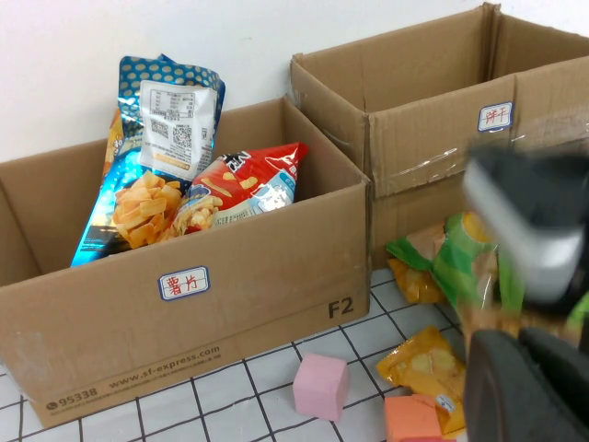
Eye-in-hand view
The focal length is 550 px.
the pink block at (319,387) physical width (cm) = 4.4
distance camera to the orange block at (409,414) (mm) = 408
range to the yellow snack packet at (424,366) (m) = 0.452
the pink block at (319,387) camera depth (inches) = 17.3
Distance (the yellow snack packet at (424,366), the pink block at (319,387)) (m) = 0.087
